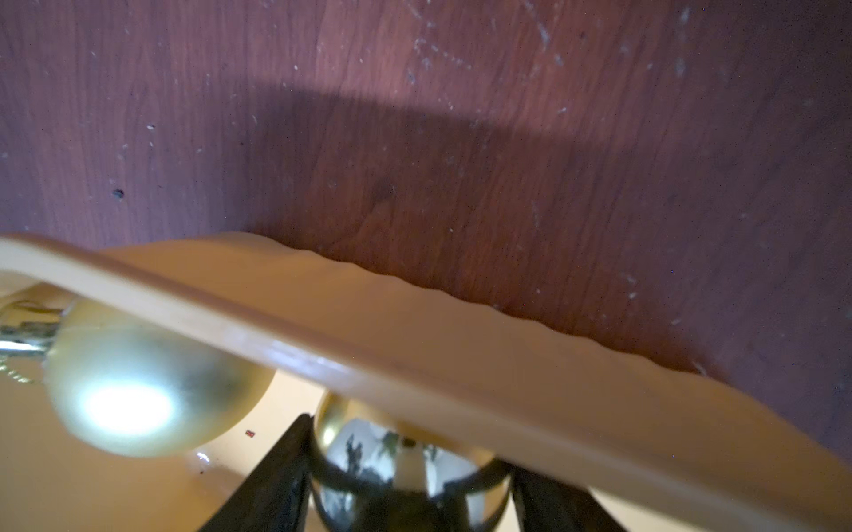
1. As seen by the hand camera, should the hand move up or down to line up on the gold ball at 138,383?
Up.
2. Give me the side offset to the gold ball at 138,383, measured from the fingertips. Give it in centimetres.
6.5 cm left.
